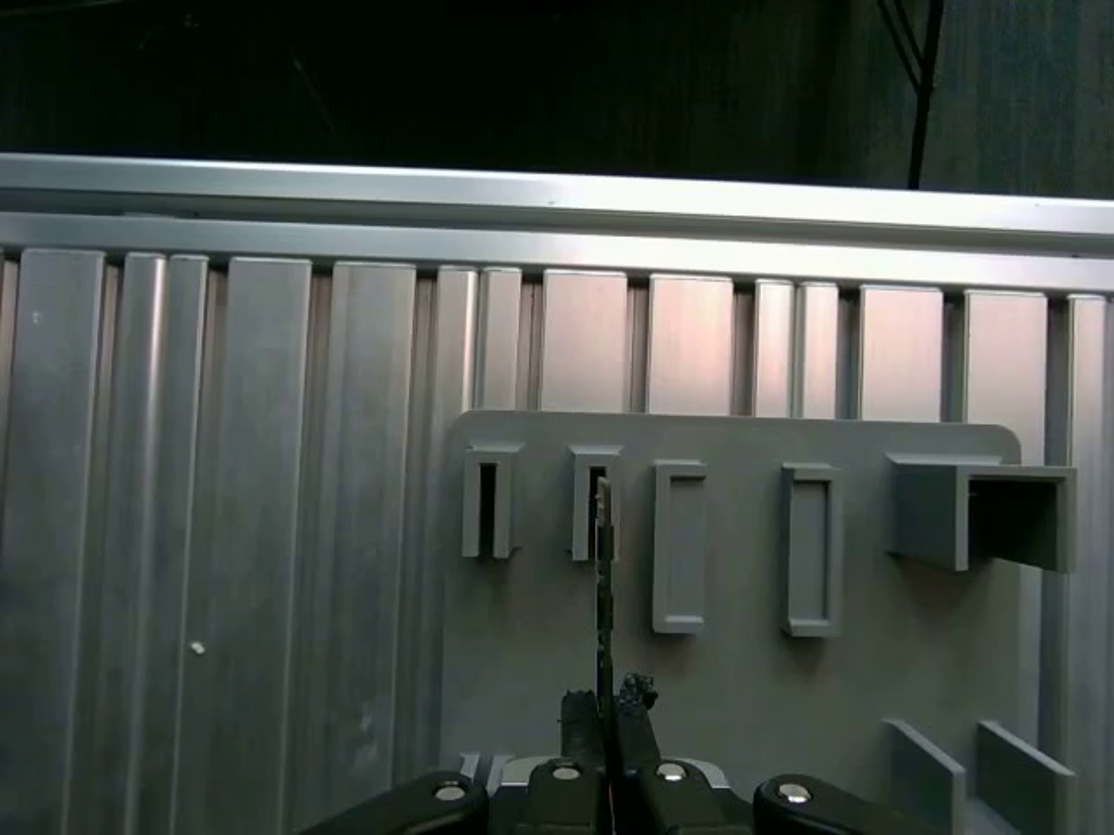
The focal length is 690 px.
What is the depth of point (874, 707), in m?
0.247
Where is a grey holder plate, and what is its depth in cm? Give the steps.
Location: (784, 630)
Endpoints: (445, 596), (1018, 614)
Size in pixels = sqrt((1018 - 445)^2 + (614 - 596)^2) = 573 px
True size: about 20.8 cm
Distance from the camera = focal length * true size / size in pixels = 690 * 20.8 / 573 = 25.0 cm
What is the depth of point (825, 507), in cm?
24.0
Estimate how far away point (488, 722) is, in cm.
24.7
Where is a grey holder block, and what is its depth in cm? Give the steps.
Location: (810, 487)
Endpoints: (809, 637), (813, 465)
Size in pixels = sqrt((813 - 809)^2 + (637 - 465)^2) = 172 px
True size: about 5.9 cm
Distance from the camera = focal length * true size / size in pixels = 690 * 5.9 / 172 = 23.7 cm
